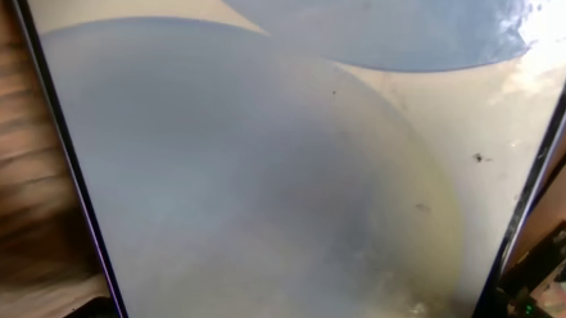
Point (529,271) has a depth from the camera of 42.9 centimetres.
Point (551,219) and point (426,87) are 44.5 centimetres apart.
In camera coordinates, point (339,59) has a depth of 6.3 centimetres.
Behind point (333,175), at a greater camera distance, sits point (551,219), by 35.1 centimetres.
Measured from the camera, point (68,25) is 6.2 centimetres away.
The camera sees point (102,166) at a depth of 7.2 centimetres.
